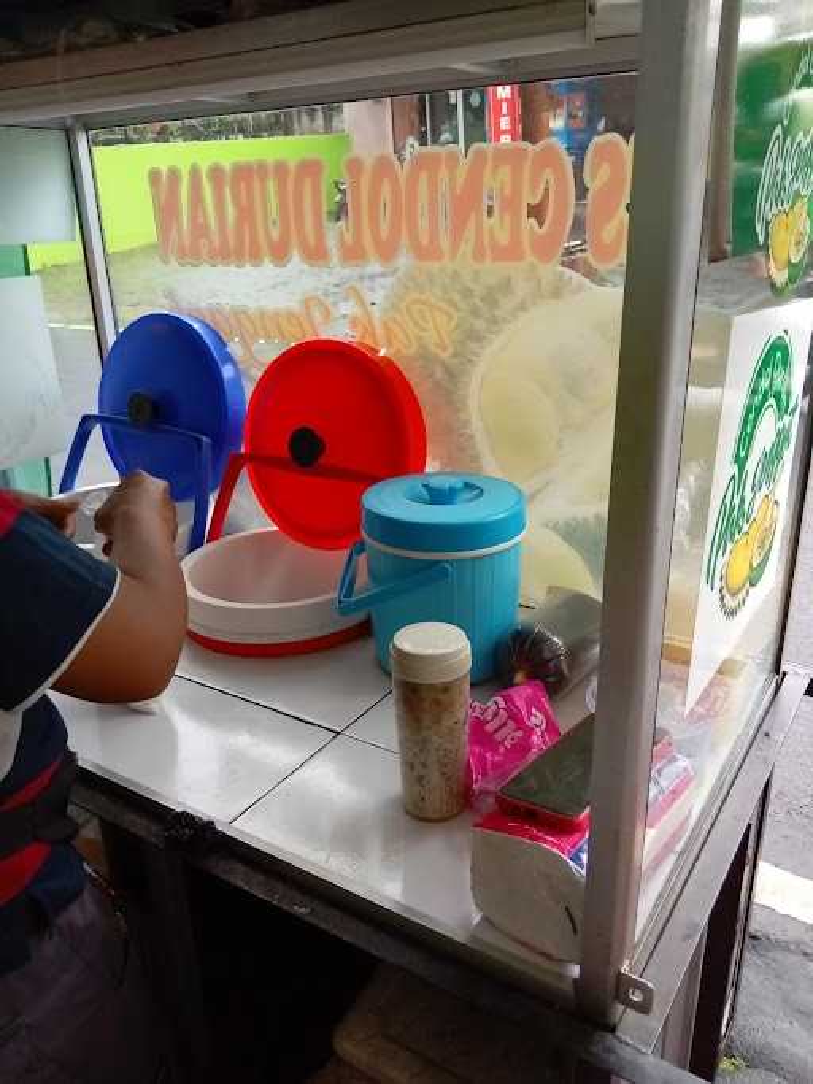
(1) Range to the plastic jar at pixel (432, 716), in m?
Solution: 1.319m.
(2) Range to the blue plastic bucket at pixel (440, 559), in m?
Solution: 1.495m.
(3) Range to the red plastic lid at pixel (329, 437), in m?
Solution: 1.769m.
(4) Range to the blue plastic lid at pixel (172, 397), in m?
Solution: 1.922m.
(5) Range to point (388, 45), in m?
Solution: 1.357m.
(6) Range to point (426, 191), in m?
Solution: 1.672m.
